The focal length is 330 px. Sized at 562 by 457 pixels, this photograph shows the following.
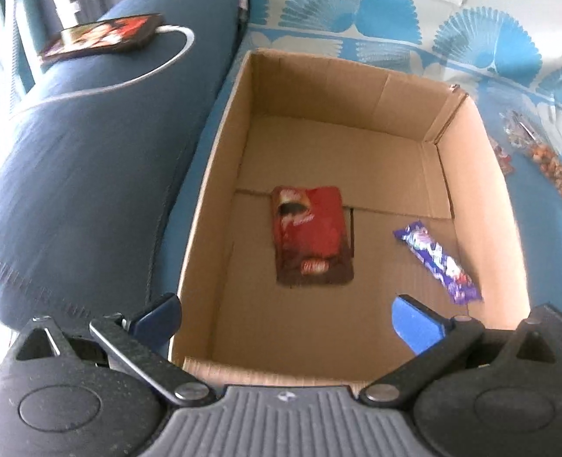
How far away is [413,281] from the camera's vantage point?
327 mm

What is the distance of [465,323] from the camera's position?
0.09m

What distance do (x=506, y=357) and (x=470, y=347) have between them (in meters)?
0.01

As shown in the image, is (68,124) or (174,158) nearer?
(68,124)

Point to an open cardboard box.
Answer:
(220, 189)

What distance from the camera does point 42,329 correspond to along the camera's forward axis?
78 mm

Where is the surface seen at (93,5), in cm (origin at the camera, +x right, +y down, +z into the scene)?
(-53.3, -61.6, 63.3)

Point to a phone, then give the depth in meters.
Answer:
(102,34), 0.288 meters

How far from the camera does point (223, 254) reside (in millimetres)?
320

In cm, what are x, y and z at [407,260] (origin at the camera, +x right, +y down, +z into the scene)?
(14.0, 3.6, 33.9)

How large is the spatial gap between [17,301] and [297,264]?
258 mm

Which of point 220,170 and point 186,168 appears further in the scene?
point 186,168

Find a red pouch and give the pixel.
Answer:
[311, 241]

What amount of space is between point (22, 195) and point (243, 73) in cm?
25.0

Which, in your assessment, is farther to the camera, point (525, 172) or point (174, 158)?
point (525, 172)

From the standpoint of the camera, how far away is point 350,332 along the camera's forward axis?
301 millimetres

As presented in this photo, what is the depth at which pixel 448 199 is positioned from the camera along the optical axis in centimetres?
37.3

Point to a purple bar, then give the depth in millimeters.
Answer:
[438, 259], 310 millimeters

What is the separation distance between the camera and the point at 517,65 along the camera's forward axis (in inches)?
19.06

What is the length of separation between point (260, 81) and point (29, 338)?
37.3 cm

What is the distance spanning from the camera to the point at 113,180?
0.26 metres
